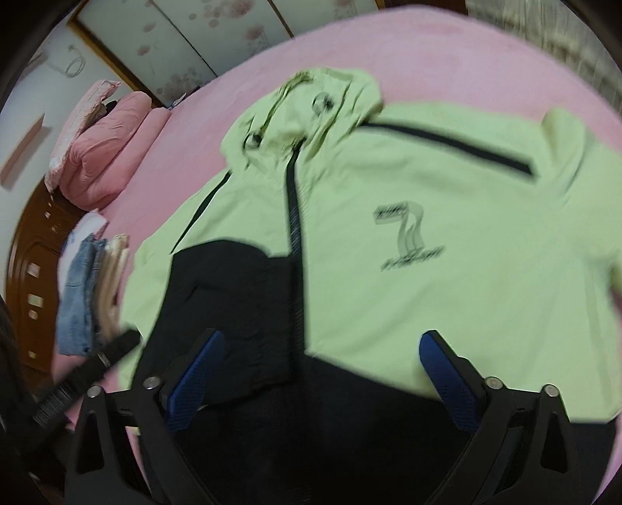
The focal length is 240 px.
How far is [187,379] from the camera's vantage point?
0.07m

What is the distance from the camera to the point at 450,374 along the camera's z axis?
0.07 meters

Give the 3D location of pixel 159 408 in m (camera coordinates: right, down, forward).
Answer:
(-0.047, 0.043, 0.051)

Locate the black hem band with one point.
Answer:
[350,419]

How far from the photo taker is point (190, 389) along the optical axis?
0.07 meters

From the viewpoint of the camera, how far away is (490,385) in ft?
0.18

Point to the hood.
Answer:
(311, 97)

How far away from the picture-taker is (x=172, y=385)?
60 millimetres

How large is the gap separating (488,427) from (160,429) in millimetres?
84

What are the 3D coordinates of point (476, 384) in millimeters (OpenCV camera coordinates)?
(53, 40, 59)

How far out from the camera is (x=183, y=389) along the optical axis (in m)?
0.06

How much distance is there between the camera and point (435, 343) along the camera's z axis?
8.7 centimetres

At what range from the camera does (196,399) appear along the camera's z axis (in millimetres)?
70
